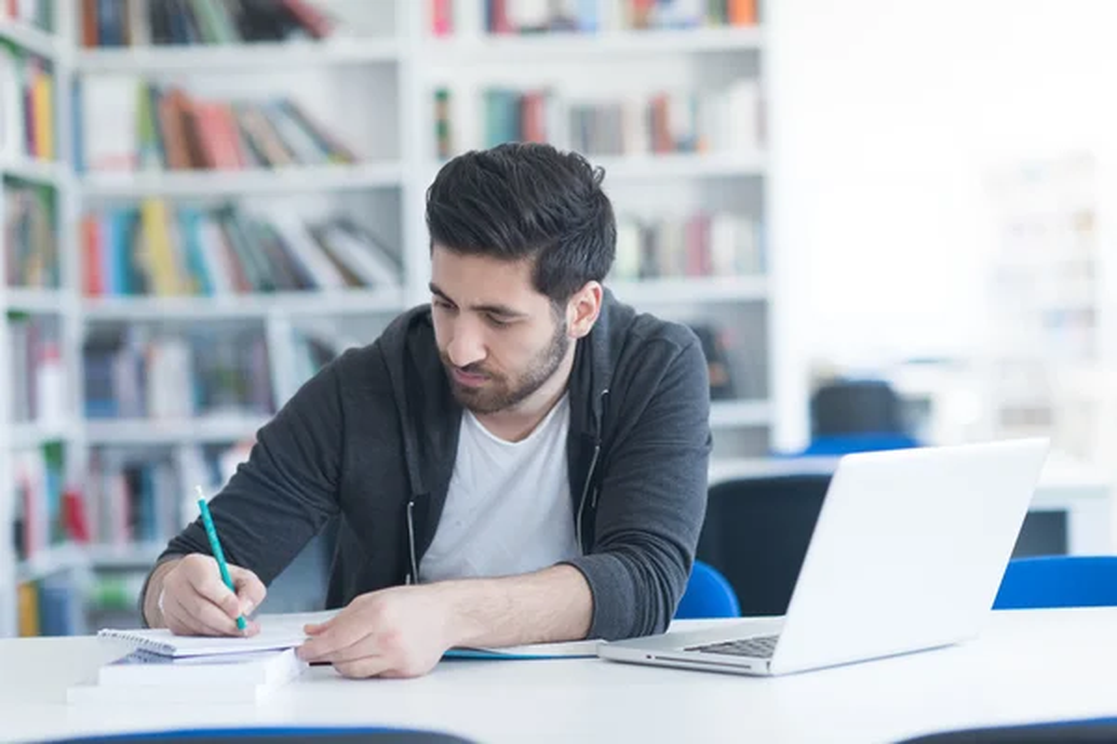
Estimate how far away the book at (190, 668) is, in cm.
144.6
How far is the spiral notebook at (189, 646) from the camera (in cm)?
156.6
